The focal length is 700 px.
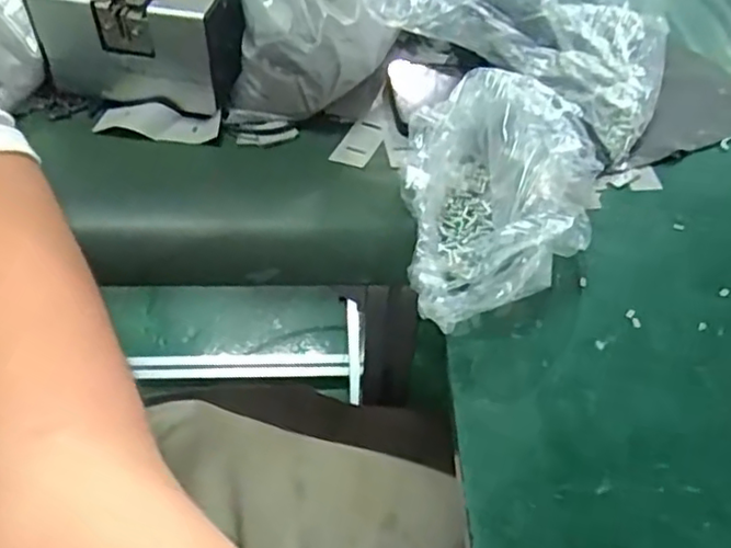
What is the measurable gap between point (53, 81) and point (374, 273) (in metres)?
0.273

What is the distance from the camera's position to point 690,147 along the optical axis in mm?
502

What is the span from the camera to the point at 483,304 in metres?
0.378

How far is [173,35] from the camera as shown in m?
0.452

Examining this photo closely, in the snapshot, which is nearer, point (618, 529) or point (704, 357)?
point (618, 529)

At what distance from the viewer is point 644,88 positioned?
0.518 meters

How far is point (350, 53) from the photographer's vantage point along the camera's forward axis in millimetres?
472

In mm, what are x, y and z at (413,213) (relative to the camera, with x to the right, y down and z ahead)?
(29, -37, 426)

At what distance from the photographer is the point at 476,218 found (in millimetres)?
438

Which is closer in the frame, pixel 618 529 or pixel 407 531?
pixel 618 529

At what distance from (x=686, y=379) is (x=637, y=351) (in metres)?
0.029

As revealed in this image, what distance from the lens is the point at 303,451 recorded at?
0.481 metres

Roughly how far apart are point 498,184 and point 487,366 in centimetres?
12.0

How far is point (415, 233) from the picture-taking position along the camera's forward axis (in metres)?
0.422

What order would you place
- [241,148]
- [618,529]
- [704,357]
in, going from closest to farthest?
[618,529] < [704,357] < [241,148]

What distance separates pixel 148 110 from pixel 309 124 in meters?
0.111

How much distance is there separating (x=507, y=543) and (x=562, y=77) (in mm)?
325

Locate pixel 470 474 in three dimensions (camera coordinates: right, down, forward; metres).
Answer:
(0.050, 0.095, 0.335)

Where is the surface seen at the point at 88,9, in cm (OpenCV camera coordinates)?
(-18.2, -17.4, 46.1)

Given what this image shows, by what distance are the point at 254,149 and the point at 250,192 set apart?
0.033m

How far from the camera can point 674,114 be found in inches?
20.42

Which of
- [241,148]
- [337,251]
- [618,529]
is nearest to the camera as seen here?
[618,529]

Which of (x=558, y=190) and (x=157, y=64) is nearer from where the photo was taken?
(x=558, y=190)
